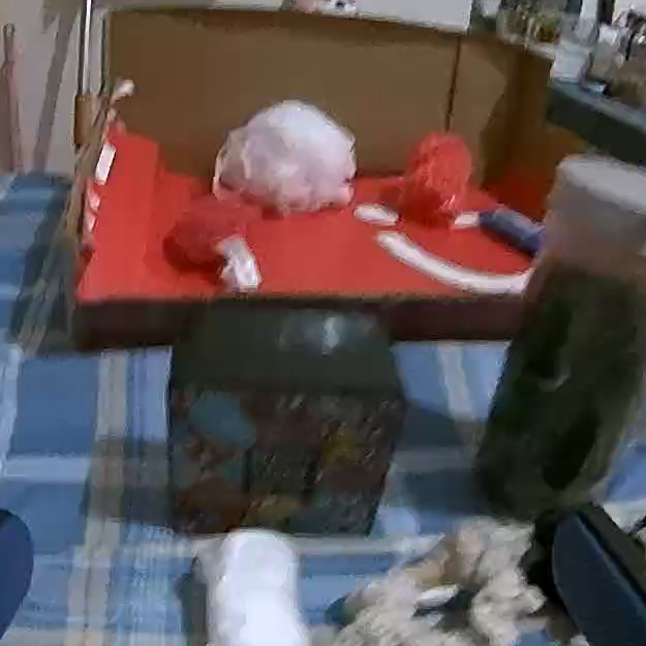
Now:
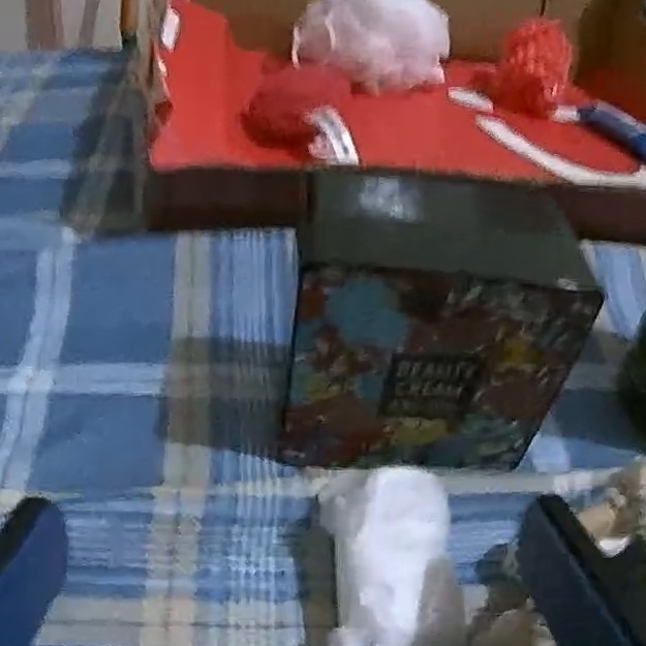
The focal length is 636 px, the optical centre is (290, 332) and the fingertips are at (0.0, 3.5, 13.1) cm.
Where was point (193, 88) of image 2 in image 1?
[124, 217]
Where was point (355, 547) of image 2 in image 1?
[218, 590]
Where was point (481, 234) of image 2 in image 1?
[314, 354]
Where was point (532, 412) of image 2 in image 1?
[369, 490]
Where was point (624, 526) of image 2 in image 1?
[450, 577]
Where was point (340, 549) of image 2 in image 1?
[209, 592]
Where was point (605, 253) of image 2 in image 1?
[472, 351]
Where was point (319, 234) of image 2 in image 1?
[184, 362]
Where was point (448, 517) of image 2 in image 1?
[297, 570]
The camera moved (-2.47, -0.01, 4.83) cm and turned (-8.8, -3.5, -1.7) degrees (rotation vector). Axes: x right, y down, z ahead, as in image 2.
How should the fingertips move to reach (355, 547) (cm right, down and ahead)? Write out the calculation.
In image 1: (218, 590)
Lens distortion: too large to triangulate
Depth by eye ~ 12.6 cm
Right of the camera ~ 1.3 cm
Down from the camera ~ 4.5 cm
From the fingertips = (right, down, depth) - fingertips = (1.3, 4.5, 12.6) - (0.0, 3.5, 13.1) = (1.3, 1.0, -0.5) cm
Between the fingers? yes
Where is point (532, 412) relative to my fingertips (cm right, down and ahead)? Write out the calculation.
In image 1: (369, 490)
Lens distortion: too large to triangulate
Depth by eye ~ 15.0 cm
Right of the camera ~ 6.0 cm
Down from the camera ~ 2.0 cm
From the fingertips = (right, down, depth) - fingertips = (6.0, 2.0, 15.0) - (0.0, 3.5, 13.1) = (6.0, -1.5, 1.9) cm
Between the fingers? no
